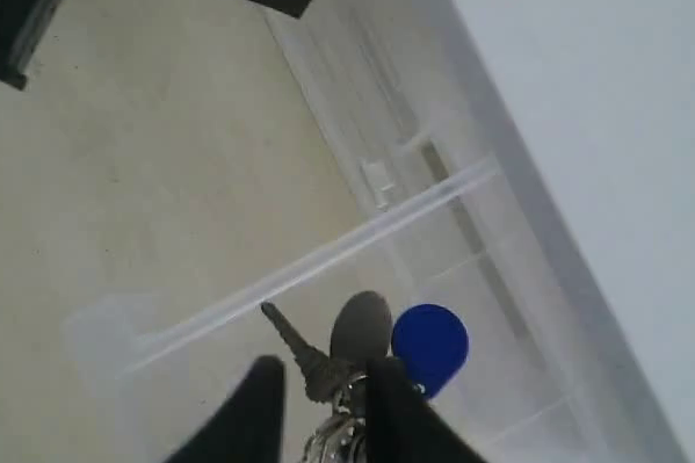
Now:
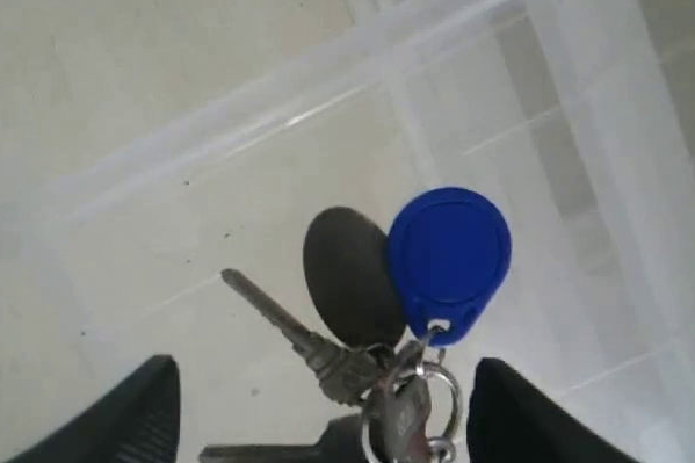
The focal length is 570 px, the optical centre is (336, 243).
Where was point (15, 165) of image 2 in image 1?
[113, 309]
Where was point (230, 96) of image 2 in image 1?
[269, 252]
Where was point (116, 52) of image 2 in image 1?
[189, 226]
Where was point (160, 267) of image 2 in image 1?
[216, 383]
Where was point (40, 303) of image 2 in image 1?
[123, 416]
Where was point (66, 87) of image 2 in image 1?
[153, 252]
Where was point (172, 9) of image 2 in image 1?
[228, 196]
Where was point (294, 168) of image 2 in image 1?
[316, 302]
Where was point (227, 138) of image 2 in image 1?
[267, 282]
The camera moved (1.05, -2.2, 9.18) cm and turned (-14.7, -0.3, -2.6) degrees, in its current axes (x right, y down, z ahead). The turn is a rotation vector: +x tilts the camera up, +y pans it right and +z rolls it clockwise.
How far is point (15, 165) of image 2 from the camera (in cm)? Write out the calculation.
Same point in image 1: (113, 309)
Lens distortion: small
Without the rotation = (113, 309) rotated by (14.7, 0.3, 2.6) degrees = (116, 152)
Disparity in x = 116 - 15 = 101 px
Pixels from centre = 116 - 336 = -220 px
Depth = (focal length * move right - pixels from centre * move ahead) / disparity = (570 * 1.05 - (-220) * 9.18) / 101 = (598.5 - (-2019.6)) / 101 = 2618.1 / 101 = 25.9 cm
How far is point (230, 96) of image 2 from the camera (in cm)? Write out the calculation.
Same point in image 1: (269, 252)
Lens distortion: small
Without the rotation = (269, 252) rotated by (14.7, 0.3, 2.6) degrees = (273, 100)
Disparity in x = 273 - 230 = 43 px
Pixels from centre = 273 - 336 = -63 px
Depth = (focal length * move right - pixels from centre * move ahead) / disparity = (570 * 1.05 - (-63) * 9.18) / 43 = (598.5 - (-578.34)) / 43 = 1176.84 / 43 = 27.4 cm
